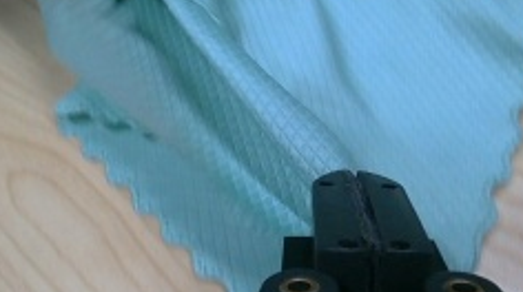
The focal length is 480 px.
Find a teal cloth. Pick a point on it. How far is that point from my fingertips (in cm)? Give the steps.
Where the fingertips would meet: at (352, 224), depth ≈ 11.2 cm
Teal cloth: at (280, 60), depth ≈ 14.4 cm
Ahead = object depth - fingertip depth = 14.4 - 11.2 = 3.2 cm
Right of the fingertips ≈ -1.9 cm
Down from the fingertips ≈ -4.7 cm
Straight-line distance = √(ahead² + right² + down²) = √(3.2² + (-1.9)² + (-4.7)²) = 6.0 cm
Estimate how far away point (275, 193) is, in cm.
11.5
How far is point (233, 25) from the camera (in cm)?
15.2
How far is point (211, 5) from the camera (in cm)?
14.8
